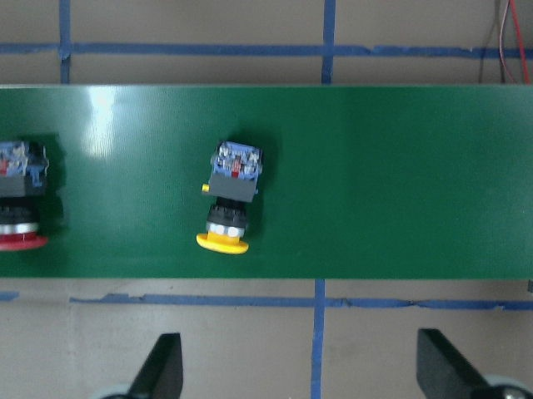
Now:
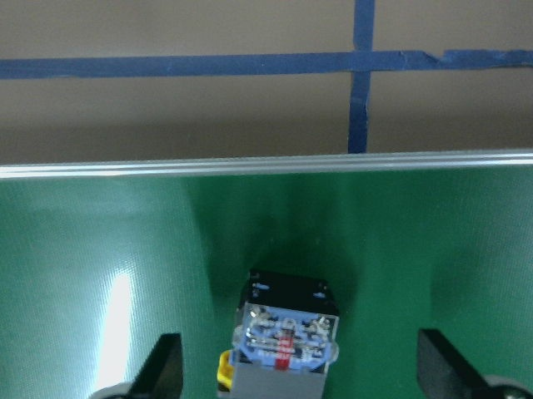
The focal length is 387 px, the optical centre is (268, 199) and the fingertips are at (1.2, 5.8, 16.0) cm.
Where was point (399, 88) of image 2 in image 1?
[349, 65]
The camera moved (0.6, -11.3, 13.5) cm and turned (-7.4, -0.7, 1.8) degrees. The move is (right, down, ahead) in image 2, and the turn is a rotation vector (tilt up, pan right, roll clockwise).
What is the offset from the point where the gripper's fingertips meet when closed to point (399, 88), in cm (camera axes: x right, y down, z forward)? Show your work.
In image 1: (349, 65)
Lens distortion: small
With the camera's turn undone = (349, 65) rotated by (7.4, 0.7, -1.8) degrees = (353, 3)
Shift in y = 3 - 88 = -85 px
Pixels from centre = 3 - 199 = -196 px
Depth = (focal length · move down - pixels from centre · move ahead) / shift = (387 · (-11.3) - (-196) · 13.5) / (-85) = (-4373.1 - (-2646)) / (-85) = -1727.1 / (-85) = 20.3 cm
Right of the camera = (x - centre x) · depth / focal length = (399 - 268) · 20.3 / 387 = 6.9 cm
Down from the camera = (y - centre y) · depth / focal length = (88 - 199) · 20.3 / 387 = -5.8 cm
From the fingertips = (right, down, depth) - fingertips = (6.9, -5.8, 20.3) - (1.2, 5.8, 16.0) = (5.7, -11.6, 4.3) cm
Between the fingers? no
